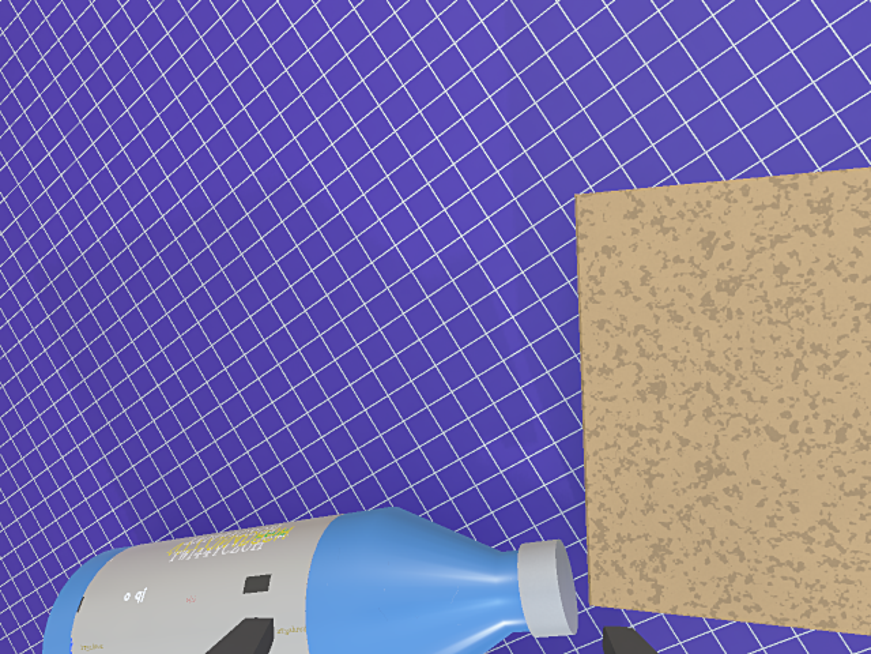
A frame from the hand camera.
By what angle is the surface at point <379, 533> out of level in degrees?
around 74 deg
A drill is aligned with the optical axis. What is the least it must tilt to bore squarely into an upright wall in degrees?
around 72 deg
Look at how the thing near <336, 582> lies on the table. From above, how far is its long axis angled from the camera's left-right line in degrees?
around 15 deg
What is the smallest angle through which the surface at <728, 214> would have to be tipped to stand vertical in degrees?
around 90 deg
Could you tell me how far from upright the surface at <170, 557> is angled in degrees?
around 17 deg
